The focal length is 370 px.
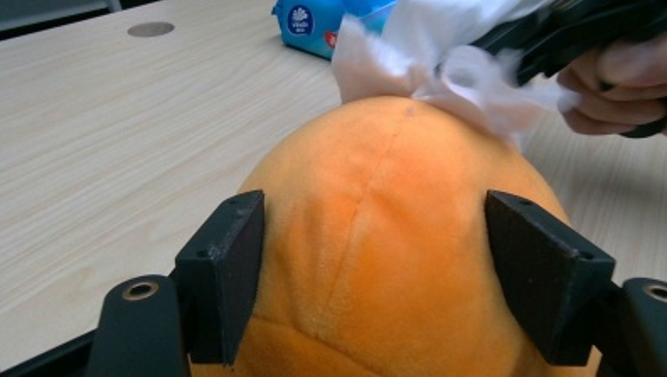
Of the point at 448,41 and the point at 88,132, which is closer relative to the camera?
the point at 448,41

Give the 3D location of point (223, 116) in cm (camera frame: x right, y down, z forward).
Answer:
(-8.5, -5.5, 28.5)

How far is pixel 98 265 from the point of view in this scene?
0.184 meters

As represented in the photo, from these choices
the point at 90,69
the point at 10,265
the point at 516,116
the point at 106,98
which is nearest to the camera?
the point at 516,116

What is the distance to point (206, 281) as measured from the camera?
0.066 meters

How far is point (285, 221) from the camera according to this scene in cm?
9.1

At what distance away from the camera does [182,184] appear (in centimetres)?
22.9

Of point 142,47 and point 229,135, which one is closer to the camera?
point 229,135

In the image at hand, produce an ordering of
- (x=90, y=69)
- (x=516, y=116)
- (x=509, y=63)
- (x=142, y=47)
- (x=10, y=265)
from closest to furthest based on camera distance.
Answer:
(x=516, y=116) < (x=509, y=63) < (x=10, y=265) < (x=90, y=69) < (x=142, y=47)

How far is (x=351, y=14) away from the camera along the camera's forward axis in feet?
1.040

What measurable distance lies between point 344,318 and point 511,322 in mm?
37

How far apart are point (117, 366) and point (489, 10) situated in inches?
5.29

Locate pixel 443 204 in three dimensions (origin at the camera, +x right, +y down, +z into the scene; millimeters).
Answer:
(26, 4, 87)

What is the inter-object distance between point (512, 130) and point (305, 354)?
8.0cm

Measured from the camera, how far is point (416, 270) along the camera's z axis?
8.0 cm

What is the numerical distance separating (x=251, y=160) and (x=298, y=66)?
0.147m

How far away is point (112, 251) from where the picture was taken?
0.190 meters

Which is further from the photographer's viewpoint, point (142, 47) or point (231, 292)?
point (142, 47)

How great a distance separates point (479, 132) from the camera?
104 millimetres

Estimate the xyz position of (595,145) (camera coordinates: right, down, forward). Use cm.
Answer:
(19.5, -3.2, 26.5)

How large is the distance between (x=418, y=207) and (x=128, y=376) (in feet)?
0.208

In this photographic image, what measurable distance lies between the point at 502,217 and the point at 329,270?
0.042 meters

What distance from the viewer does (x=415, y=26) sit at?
4.70 inches
